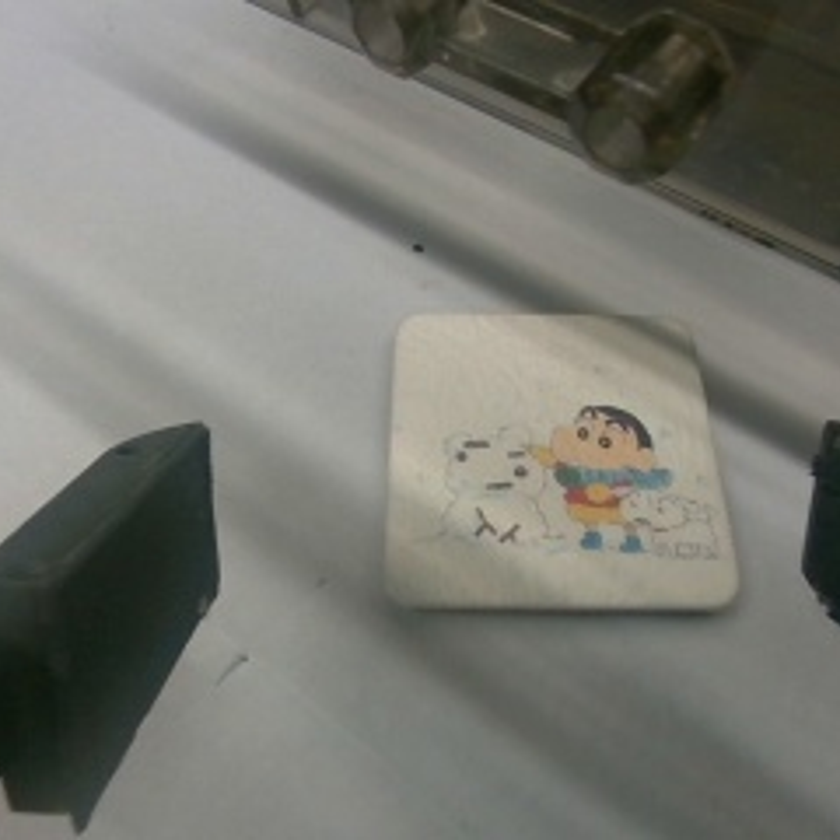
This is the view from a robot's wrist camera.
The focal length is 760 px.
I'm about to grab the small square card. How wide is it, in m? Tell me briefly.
The small square card measures 0.057 m across.
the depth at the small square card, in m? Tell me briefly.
The distance from the camera to the small square card is 0.129 m.
